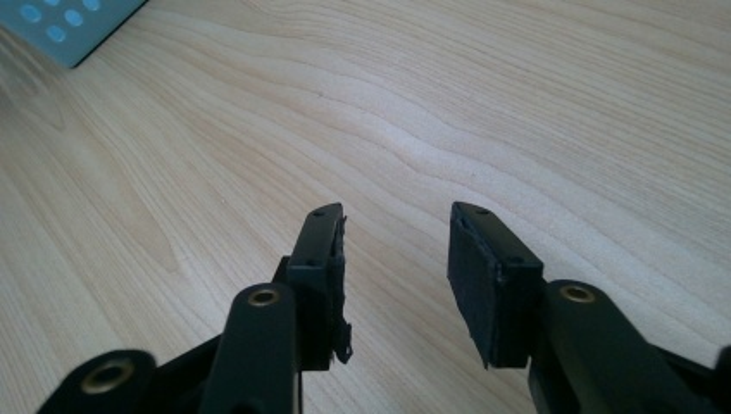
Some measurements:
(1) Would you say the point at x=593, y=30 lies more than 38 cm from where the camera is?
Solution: nope
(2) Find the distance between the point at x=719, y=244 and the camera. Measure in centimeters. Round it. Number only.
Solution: 13
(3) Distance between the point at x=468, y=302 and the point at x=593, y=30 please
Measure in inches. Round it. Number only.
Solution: 6
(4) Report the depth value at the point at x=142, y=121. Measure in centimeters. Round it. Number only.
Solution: 22
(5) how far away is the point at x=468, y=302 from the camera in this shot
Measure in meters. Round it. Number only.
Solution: 0.09
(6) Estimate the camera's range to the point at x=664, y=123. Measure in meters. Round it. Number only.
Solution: 0.15
